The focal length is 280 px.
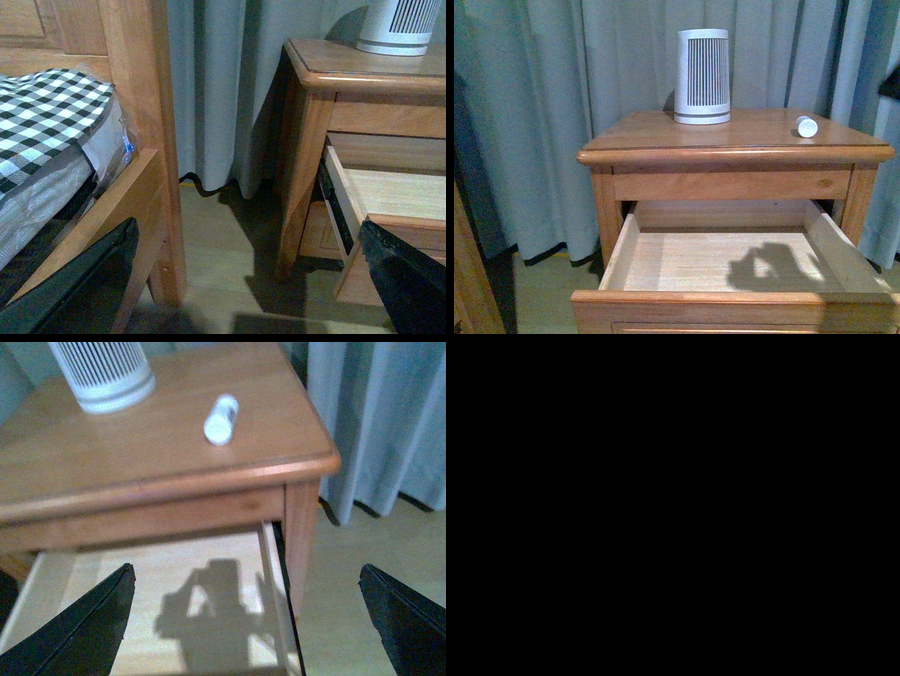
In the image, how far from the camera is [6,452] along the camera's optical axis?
0.372 meters

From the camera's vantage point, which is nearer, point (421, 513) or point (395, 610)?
point (395, 610)

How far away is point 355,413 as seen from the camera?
589 mm

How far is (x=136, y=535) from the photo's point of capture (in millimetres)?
357

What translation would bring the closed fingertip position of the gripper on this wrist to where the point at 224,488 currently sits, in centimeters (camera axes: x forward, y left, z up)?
(17.9, 0.6, 4.6)

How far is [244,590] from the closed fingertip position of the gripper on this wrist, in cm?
29.4

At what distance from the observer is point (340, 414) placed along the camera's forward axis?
0.641m

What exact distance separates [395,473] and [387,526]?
176mm

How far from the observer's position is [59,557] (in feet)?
1.398

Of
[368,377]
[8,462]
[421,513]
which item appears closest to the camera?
[8,462]

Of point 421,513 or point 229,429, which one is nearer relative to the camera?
point 229,429

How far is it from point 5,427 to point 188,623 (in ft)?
1.348

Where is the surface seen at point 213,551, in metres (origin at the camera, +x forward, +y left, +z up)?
(0.429, 0.015, -0.060)

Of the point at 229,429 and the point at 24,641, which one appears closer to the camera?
the point at 24,641

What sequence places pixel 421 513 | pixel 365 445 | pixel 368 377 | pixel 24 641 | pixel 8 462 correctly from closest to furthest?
pixel 24 641 → pixel 8 462 → pixel 368 377 → pixel 365 445 → pixel 421 513

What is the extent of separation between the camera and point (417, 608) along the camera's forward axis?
75 mm

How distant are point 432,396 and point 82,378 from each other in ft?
2.105

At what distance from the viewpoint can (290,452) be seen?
0.272m

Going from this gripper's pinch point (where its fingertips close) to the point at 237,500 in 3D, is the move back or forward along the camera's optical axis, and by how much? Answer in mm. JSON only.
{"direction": "forward", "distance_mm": 217}

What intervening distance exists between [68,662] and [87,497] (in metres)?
0.251

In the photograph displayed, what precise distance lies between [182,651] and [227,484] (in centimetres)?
21.6

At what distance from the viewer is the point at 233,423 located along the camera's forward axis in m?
0.311

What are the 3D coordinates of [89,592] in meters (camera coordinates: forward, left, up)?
(0.082, 0.040, -0.024)

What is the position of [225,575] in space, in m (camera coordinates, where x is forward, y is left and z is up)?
(0.400, -0.004, -0.091)

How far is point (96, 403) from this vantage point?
0.407 metres

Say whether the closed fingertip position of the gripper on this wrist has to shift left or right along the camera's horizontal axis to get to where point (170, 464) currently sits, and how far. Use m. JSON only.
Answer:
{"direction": "left", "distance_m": 0.062}

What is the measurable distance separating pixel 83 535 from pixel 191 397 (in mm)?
238
